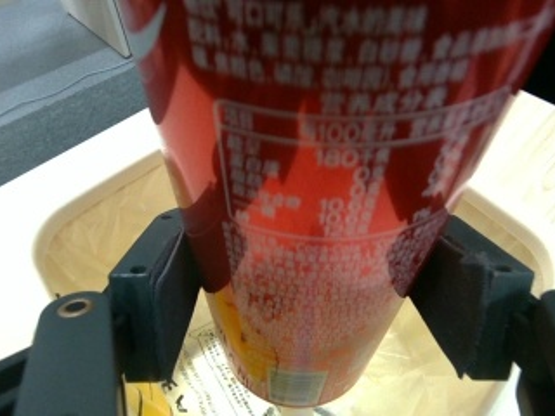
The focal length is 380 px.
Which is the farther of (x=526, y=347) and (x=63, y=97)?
(x=63, y=97)

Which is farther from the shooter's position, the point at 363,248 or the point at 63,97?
the point at 63,97

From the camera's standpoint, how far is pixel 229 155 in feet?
0.17

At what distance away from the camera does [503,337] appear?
0.07 metres

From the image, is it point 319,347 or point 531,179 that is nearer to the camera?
point 319,347

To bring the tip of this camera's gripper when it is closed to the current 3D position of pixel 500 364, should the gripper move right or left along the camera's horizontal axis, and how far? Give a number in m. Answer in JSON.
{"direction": "right", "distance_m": 0.034}

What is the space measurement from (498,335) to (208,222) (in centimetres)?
5.8

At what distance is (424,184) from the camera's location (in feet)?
0.18

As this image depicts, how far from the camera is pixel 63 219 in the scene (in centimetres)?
14.1

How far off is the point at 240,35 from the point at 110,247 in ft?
0.49

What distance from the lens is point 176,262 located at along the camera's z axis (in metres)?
0.08

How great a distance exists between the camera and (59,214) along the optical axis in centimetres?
13.9

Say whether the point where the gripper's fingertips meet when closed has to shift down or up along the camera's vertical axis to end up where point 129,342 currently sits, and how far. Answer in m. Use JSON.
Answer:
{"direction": "down", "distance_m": 0.019}

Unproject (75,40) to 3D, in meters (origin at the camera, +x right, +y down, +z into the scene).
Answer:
(-0.900, -0.746, 1.650)

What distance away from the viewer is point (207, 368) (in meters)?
0.23

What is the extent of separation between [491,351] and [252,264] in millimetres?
50

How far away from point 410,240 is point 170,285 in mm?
46

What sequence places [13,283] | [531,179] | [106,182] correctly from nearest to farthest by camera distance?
[106,182] → [13,283] → [531,179]

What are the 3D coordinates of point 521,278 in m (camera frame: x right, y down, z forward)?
(0.044, 0.013, 0.068)

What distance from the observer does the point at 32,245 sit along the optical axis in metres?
0.13

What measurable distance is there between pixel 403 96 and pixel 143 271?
2.15 inches

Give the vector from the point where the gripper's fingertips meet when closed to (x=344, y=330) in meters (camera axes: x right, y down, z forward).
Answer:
(0.004, 0.019, -0.036)

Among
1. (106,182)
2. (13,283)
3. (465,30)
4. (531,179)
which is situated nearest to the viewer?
(465,30)

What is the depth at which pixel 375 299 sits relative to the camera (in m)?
0.07

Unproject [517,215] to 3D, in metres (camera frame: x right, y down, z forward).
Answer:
(0.091, 0.003, 0.143)

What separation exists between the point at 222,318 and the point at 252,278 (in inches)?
0.93

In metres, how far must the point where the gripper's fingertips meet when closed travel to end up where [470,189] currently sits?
0.08
